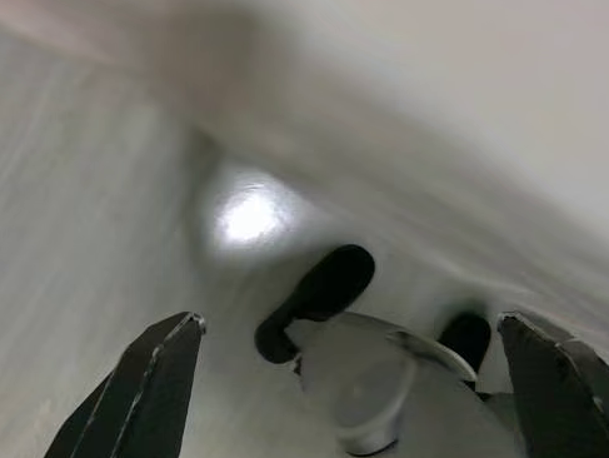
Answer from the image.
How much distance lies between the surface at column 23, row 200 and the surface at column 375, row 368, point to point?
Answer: about 45.4cm
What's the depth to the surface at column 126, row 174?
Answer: about 56.9cm
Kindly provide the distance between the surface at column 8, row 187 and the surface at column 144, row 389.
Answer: about 56.2cm
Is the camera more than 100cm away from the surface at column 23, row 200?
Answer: no
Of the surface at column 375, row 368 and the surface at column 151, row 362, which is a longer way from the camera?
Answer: the surface at column 375, row 368
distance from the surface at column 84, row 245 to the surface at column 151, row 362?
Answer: about 53.7cm
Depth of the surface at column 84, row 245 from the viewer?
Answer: about 57.6cm
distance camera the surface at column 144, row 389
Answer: about 8.1cm
